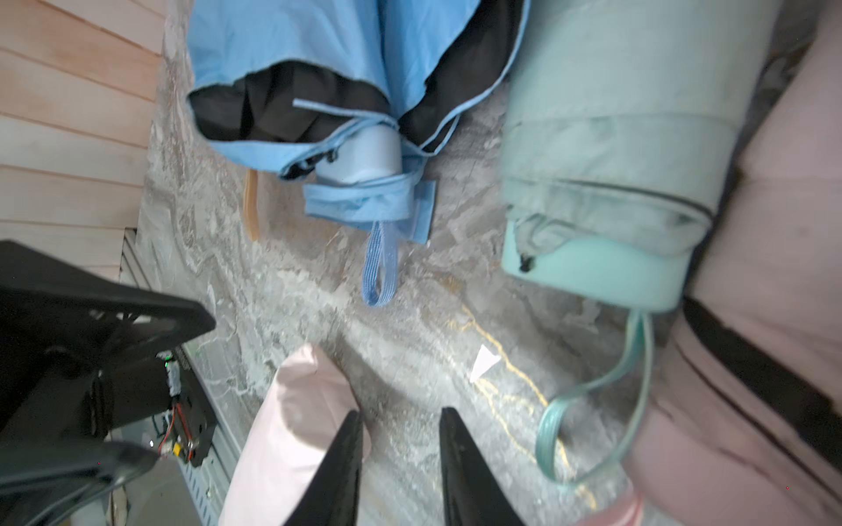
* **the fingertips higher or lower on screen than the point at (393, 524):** Higher
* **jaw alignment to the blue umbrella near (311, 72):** Left: 39 mm, up: 98 mm
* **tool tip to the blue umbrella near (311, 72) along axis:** 75 mm
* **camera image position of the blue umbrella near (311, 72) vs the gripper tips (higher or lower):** Higher
